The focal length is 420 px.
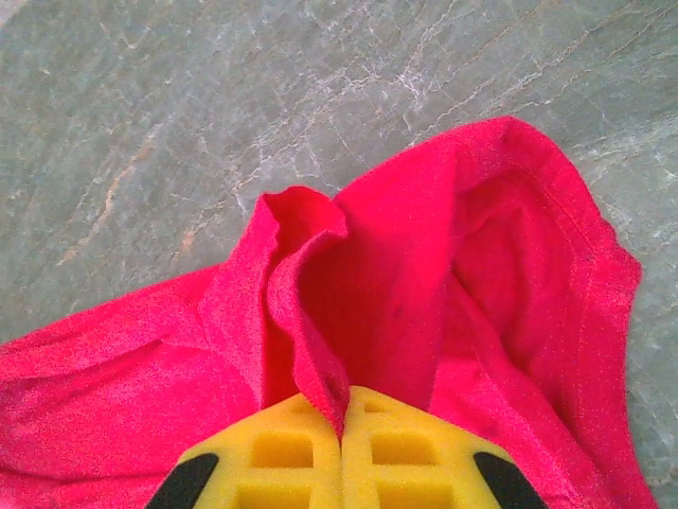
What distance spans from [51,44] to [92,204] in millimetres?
199

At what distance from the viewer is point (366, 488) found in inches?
2.20

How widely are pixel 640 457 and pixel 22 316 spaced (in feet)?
1.796

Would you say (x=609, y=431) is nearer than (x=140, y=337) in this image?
Yes

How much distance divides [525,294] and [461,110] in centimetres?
11.0

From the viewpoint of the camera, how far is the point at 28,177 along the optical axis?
0.453 metres

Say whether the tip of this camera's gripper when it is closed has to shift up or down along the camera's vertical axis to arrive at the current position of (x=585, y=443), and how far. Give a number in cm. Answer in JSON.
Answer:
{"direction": "down", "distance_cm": 5.4}

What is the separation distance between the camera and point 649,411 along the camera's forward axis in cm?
19.1

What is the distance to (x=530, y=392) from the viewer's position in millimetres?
200

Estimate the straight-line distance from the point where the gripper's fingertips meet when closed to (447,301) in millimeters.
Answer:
139

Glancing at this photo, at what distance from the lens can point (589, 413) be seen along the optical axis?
192 millimetres

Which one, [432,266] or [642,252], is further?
[642,252]

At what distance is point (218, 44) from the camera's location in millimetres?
329

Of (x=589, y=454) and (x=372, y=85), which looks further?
(x=372, y=85)

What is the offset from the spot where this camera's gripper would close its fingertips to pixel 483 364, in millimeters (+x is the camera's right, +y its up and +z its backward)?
(71, -22, -116)

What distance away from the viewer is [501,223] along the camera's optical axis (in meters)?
0.214

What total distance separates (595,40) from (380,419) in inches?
8.93

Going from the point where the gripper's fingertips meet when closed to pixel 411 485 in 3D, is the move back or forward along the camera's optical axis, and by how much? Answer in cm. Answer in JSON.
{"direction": "back", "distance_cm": 3.5}

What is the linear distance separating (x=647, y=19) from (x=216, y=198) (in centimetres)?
28.4

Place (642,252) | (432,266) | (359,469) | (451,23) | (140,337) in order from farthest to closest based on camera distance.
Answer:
(140,337), (451,23), (642,252), (432,266), (359,469)

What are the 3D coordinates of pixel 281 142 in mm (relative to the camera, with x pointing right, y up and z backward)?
(-44, 77, -296)

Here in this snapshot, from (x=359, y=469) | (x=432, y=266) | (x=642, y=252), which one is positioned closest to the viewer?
(x=359, y=469)

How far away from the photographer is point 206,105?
0.332 m

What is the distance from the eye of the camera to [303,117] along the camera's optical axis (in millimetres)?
288

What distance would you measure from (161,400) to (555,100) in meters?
0.344

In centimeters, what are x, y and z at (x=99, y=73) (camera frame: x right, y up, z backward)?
(-23.9, 17.3, -40.1)

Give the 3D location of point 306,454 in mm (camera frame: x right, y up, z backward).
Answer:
(-6, -35, -71)
